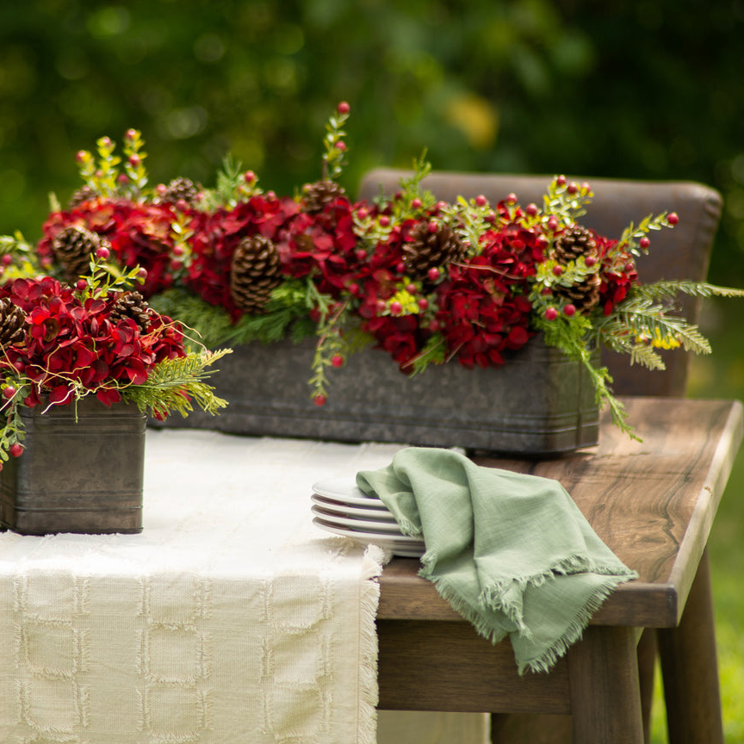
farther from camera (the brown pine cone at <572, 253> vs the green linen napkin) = the brown pine cone
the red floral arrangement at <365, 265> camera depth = 1.81 metres
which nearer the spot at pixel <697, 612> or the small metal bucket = the small metal bucket
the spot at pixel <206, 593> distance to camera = 1.41 metres
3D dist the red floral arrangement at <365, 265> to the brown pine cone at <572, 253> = 0.22 metres
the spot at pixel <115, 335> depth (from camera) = 1.47 metres
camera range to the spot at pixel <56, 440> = 1.49 metres
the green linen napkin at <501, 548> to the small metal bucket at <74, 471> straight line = 0.36 metres
